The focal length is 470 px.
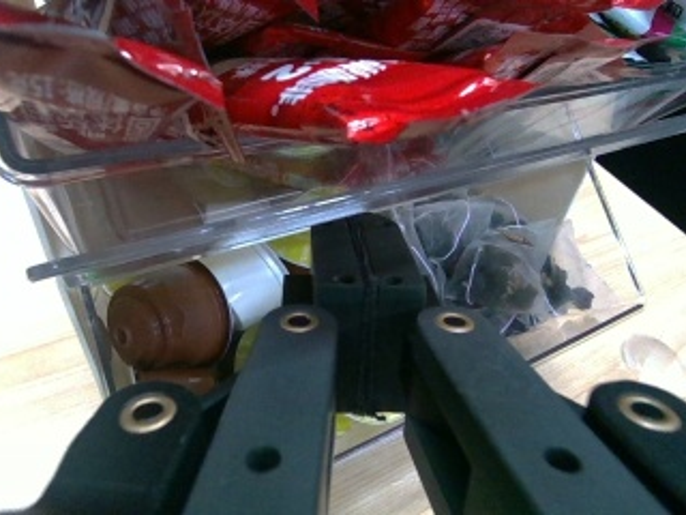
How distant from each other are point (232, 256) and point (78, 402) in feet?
0.40

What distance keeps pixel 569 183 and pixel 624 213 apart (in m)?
0.21

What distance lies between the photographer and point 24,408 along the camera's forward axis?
8.88 inches

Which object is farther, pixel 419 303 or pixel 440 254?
pixel 440 254

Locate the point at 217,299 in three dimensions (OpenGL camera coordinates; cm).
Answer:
(-5.2, -1.7, -19.1)

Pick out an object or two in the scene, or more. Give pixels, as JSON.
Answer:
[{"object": "clear drawer", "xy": [316, 204]}]

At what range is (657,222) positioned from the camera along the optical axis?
0.44 meters

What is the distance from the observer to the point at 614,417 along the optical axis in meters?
0.06

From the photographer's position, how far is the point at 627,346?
33.6 cm

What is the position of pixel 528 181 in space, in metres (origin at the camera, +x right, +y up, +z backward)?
(0.108, 0.045, -0.278)

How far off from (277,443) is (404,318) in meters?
0.04

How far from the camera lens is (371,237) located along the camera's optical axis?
112mm

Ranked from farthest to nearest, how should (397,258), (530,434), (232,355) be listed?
(232,355)
(397,258)
(530,434)

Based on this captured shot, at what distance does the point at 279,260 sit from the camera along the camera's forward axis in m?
0.20

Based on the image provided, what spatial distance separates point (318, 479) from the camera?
0.05 m

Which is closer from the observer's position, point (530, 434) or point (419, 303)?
point (530, 434)

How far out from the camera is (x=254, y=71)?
6.8 cm

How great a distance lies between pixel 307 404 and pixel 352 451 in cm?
20.7
